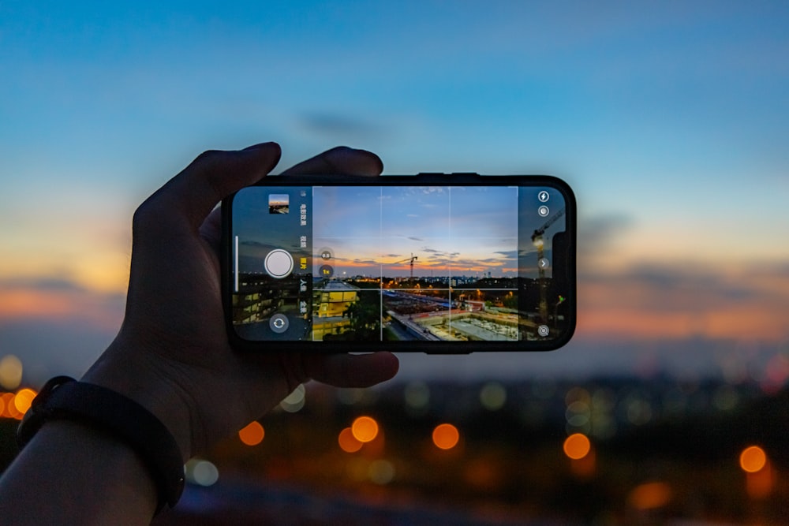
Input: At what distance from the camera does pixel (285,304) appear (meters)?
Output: 0.433
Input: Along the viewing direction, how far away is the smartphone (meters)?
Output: 0.427
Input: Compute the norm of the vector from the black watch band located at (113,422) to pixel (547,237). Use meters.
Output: 0.197
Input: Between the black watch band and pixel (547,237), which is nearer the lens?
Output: black watch band
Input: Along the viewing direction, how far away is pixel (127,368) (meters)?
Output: 0.397
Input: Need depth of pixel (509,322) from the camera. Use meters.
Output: 0.428
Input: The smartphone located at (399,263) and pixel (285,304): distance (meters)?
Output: 0.054
